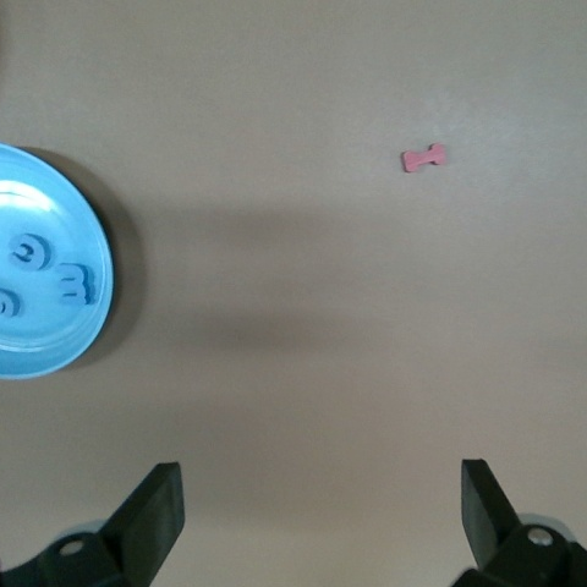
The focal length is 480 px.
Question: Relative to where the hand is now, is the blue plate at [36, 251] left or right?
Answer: left

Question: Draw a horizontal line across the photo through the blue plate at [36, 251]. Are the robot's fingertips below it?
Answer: yes

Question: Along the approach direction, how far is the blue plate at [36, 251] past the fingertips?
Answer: 23.3 cm

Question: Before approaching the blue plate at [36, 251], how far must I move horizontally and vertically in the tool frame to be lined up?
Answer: left: 24.9 cm, up: 7.0 cm

